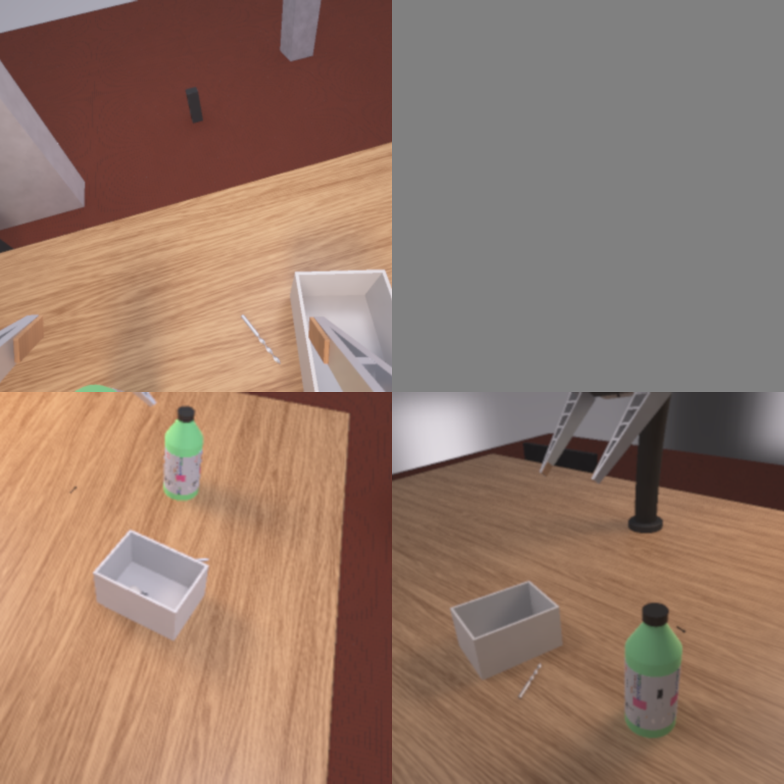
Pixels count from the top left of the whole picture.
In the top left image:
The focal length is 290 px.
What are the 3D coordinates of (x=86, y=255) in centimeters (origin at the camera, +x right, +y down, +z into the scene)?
(-18.5, 10.2, 50.7)

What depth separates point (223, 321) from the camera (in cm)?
40.1

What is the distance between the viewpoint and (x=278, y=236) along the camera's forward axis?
1.536 ft

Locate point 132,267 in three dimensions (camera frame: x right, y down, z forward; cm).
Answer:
(-10.2, 11.6, 47.7)

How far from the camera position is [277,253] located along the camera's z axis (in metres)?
0.450

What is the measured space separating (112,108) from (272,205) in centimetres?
213.8

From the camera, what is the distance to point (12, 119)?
1.263 m

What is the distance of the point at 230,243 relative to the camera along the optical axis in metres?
0.474

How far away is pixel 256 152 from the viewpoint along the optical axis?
1799mm

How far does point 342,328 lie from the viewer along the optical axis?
0.368m

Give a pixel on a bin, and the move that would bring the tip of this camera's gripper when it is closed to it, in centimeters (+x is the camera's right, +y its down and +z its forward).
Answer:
(357,315), offset (21.8, 10.6, 25.9)

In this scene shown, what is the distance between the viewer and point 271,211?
1.639 ft

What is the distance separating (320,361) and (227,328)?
12.0 cm

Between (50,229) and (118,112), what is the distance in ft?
3.543

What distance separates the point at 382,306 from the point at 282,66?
7.872ft
